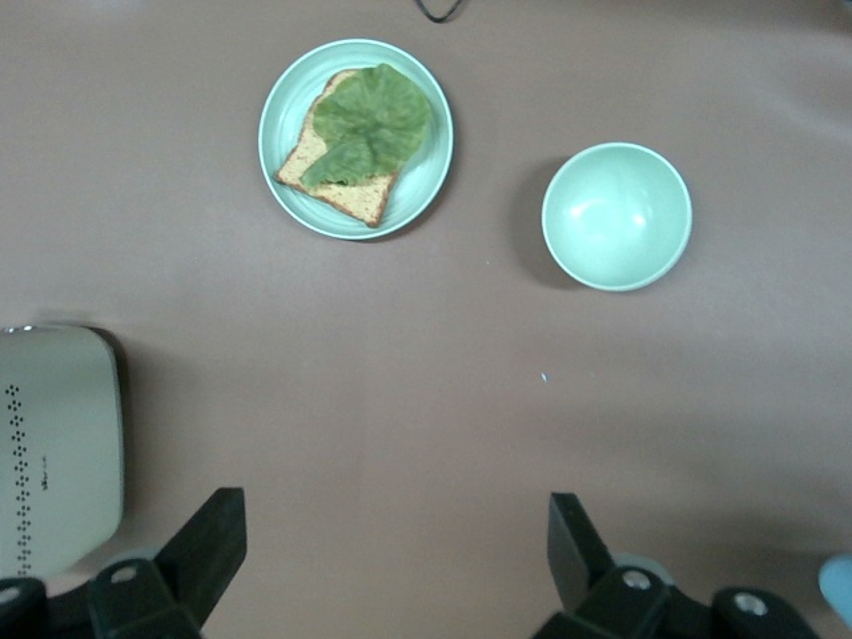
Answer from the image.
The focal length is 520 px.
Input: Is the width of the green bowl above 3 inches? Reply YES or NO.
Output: YES
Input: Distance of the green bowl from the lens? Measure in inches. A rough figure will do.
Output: Close to 20 inches.
